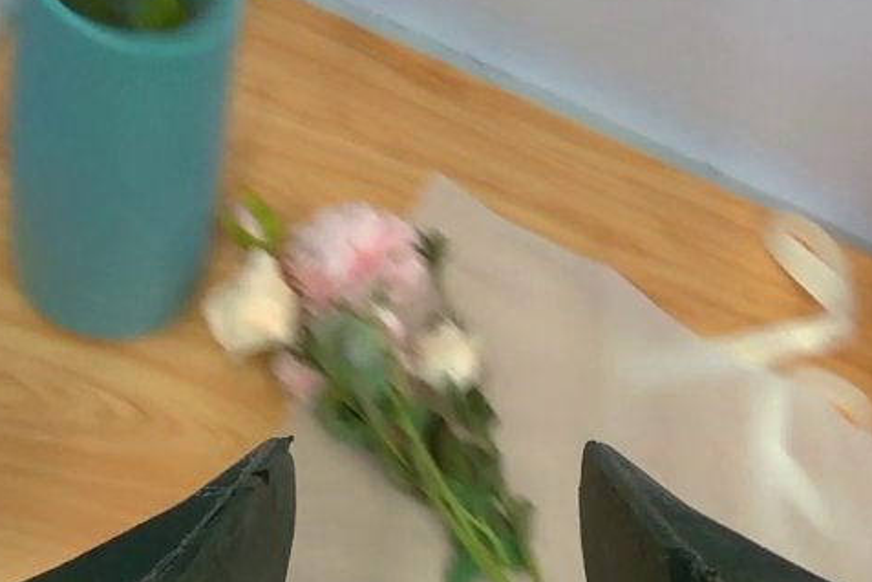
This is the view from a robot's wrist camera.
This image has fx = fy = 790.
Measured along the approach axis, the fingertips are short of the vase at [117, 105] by 6.3 in.
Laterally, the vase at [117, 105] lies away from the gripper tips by 4.4 in to the left.
